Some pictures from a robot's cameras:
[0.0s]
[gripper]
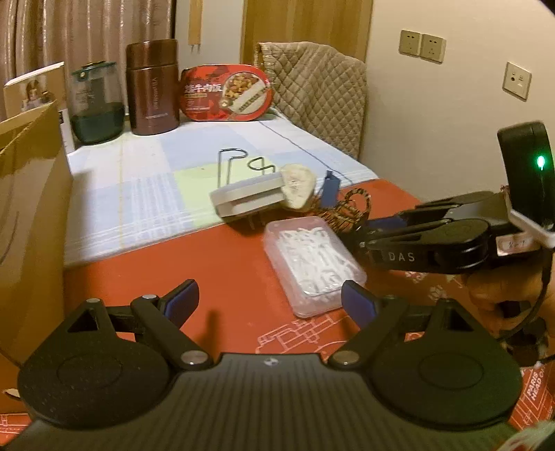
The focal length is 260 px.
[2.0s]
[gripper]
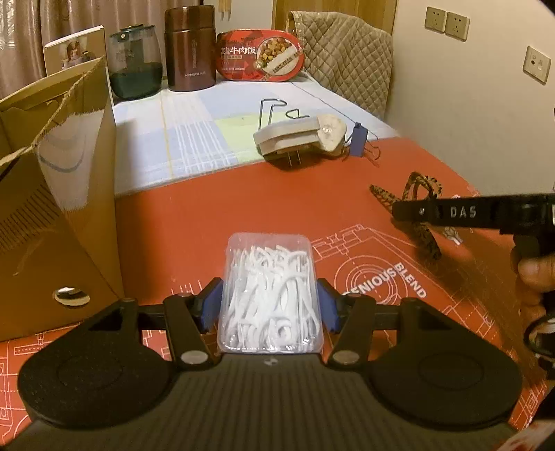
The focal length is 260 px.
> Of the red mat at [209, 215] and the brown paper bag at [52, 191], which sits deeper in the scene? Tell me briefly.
The red mat is further away.
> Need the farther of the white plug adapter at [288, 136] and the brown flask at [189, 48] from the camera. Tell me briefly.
The brown flask, by depth.
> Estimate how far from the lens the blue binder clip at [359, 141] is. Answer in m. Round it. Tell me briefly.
I'd estimate 0.31 metres.
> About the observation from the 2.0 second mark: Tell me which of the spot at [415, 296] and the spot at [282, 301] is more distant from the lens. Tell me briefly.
The spot at [415, 296], by depth.
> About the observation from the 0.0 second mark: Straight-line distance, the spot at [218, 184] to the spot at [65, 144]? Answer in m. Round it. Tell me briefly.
0.36 metres or so.
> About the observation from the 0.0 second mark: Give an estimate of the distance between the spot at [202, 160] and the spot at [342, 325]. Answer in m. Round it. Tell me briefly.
The distance is about 0.31 metres.
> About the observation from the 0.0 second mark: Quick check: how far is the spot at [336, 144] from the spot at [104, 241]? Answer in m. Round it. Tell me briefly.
Close to 0.77 metres.
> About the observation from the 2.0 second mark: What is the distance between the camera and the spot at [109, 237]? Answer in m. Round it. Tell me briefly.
Maybe 0.17 metres.
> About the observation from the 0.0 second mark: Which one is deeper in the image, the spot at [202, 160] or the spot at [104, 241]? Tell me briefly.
My answer is the spot at [202, 160].
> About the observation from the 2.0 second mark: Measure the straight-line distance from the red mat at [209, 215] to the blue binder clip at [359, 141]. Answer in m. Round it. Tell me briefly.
~0.21 metres
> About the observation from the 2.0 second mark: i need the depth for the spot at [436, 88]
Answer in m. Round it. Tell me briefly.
Roughly 0.67 metres from the viewpoint.
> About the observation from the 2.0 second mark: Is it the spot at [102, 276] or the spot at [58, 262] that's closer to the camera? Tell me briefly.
It looks like the spot at [58, 262] is nearer.
